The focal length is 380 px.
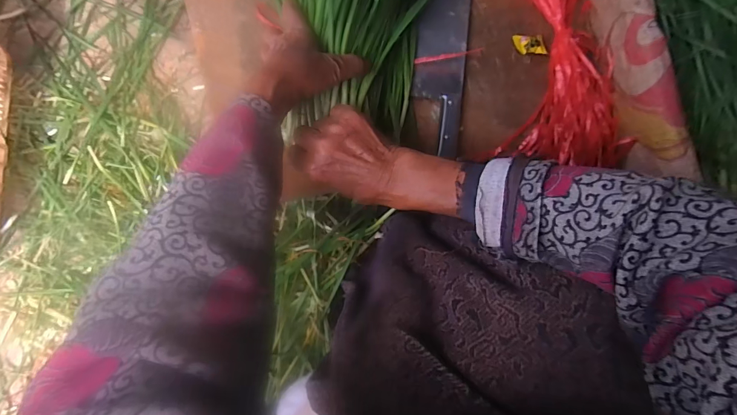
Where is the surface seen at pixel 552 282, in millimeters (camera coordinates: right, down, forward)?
(143, 59, 299)

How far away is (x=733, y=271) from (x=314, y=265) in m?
0.517

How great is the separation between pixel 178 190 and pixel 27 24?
77.0cm

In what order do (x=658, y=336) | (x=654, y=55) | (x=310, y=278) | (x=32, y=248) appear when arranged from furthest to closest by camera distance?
(x=32, y=248), (x=310, y=278), (x=654, y=55), (x=658, y=336)

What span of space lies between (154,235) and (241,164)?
78 mm

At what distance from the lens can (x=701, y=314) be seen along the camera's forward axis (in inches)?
8.76

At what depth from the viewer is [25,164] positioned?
2.355 ft

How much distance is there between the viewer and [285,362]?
2.016 ft

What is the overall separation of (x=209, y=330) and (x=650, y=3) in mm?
568

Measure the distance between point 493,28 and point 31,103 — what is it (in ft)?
2.710

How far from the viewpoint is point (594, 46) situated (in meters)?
0.528

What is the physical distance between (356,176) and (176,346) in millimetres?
199

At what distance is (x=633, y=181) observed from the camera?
0.270 meters

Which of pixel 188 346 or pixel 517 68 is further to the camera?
pixel 517 68

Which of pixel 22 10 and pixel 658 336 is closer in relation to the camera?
pixel 658 336

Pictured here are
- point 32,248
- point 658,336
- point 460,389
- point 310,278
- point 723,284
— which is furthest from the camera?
point 32,248

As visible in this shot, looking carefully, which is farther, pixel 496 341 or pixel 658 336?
pixel 496 341

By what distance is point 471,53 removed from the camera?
1.648 feet

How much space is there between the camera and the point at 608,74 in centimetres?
51.0

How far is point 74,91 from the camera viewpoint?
2.378 ft

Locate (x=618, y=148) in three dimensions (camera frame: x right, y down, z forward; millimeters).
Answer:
(350, -83, 539)

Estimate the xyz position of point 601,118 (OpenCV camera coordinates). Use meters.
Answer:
(0.308, -0.117, 0.509)

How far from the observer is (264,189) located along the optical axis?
30.3 centimetres
